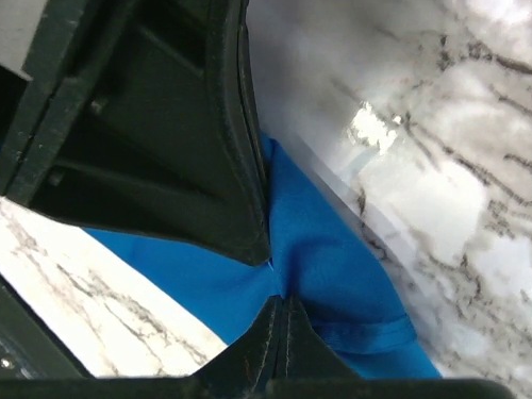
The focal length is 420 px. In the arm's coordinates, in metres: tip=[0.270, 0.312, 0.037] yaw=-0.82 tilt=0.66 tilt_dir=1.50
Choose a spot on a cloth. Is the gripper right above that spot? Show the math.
Cloth: at (321, 264)
Where the gripper would land: (311, 281)
Error right in the picture ≈ 0.014 m
Error up in the picture ≈ 0.017 m
Picture right, in the arm's axes = (cos(yaw), sin(yaw)) = (cos(-0.82), sin(-0.82)) = (0.682, -0.731)
Picture up, in the arm's axes = (-sin(yaw), cos(yaw)) = (0.731, 0.682)
Move = error right × picture right + error up × picture up = 0.014 × (0.682, -0.731) + 0.017 × (0.731, 0.682) = (0.022, 0.001) m
New position = tip + move = (0.270, 0.312) + (0.022, 0.001) = (0.292, 0.313) m
Length of the move = √(0.022² + 0.001²) = 0.022 m
Lined up (within 0.02 m)? 0.022 ≥ 0.02, so no
